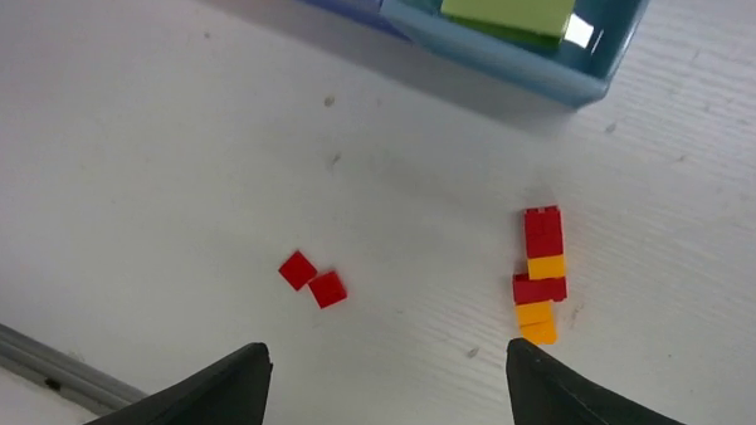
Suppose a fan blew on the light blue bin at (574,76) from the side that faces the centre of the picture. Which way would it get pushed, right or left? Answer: right
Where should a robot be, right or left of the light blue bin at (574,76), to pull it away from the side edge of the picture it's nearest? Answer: left
